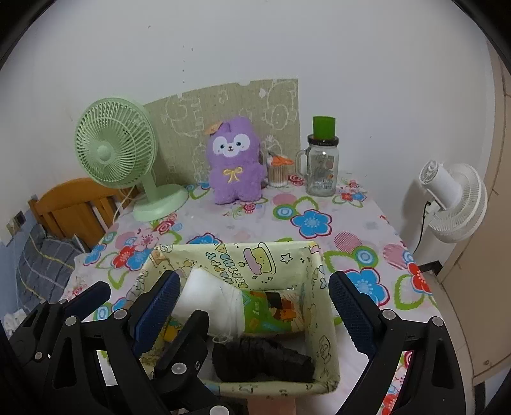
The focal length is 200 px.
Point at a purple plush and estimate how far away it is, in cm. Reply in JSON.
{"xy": [236, 175], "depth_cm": 43.7}
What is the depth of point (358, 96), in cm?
41.8
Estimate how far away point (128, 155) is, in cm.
31.9
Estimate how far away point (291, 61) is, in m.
0.379
